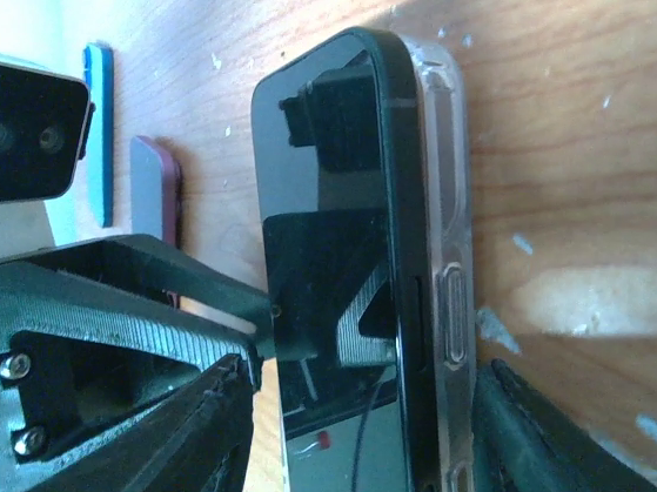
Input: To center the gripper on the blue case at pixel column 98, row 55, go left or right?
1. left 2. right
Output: 1
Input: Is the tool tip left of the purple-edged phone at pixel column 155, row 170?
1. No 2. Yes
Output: 1
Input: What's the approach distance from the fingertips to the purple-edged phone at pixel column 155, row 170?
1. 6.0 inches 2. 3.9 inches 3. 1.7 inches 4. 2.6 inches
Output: 1
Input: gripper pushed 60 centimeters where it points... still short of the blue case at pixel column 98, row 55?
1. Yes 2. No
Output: 2
